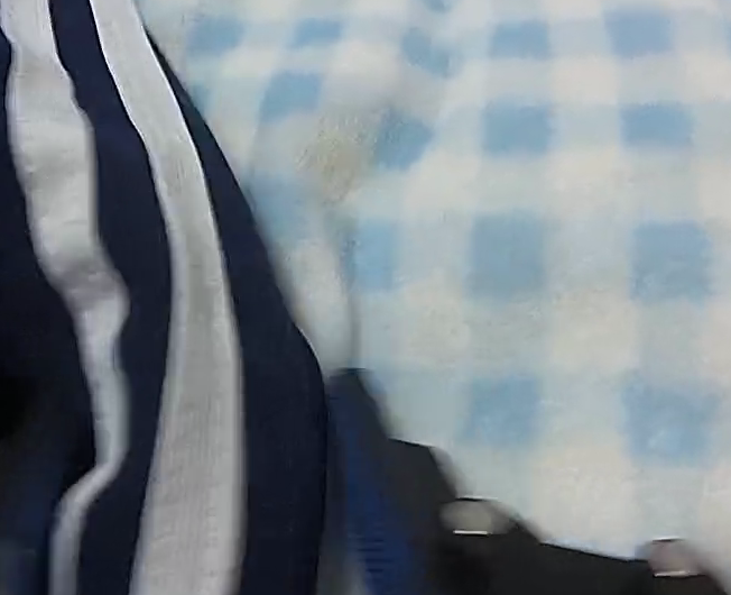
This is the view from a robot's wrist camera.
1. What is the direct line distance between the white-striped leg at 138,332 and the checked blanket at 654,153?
It comes to 101 mm.
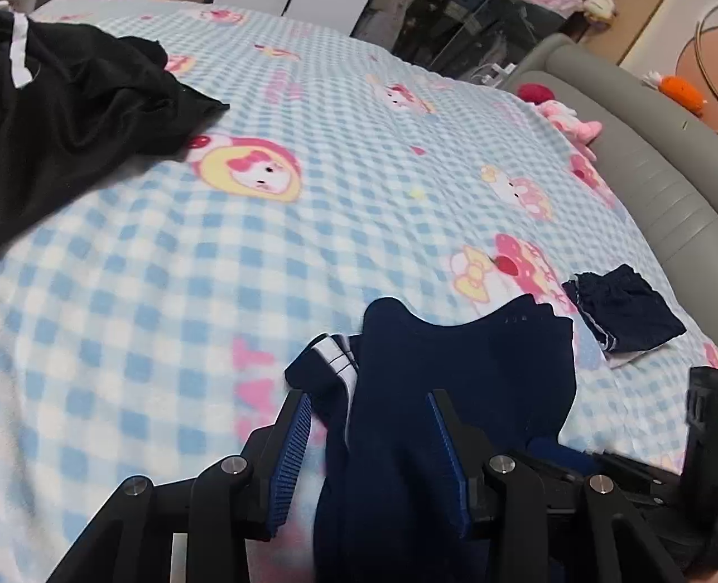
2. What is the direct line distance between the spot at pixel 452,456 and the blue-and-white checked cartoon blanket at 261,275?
It comes to 154 mm.
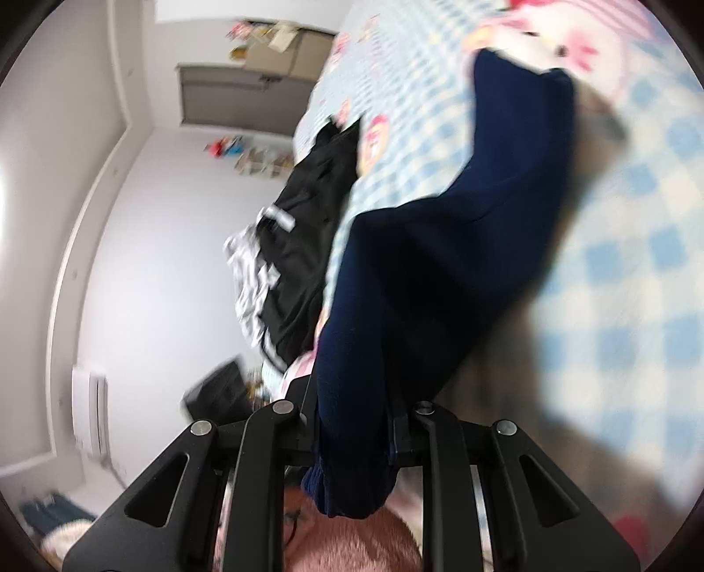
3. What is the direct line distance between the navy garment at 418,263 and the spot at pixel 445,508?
It comes to 92 mm.
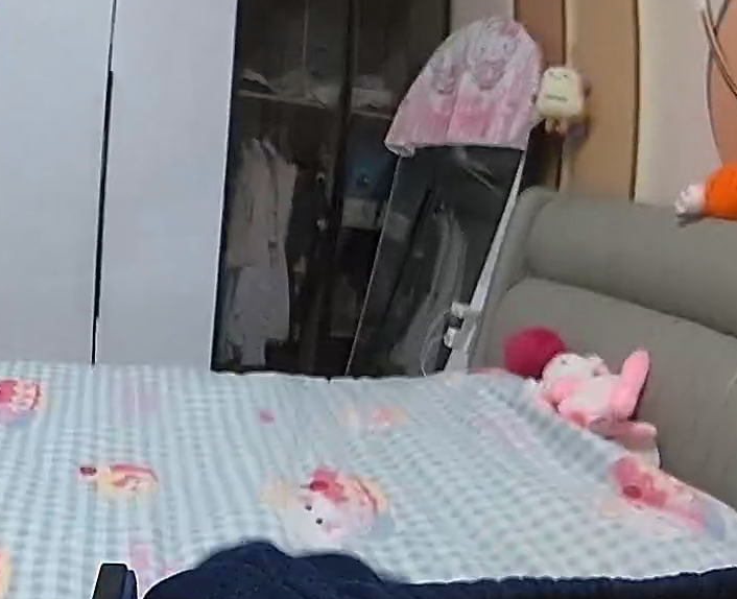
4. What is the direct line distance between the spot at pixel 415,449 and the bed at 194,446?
It comes to 382 mm.
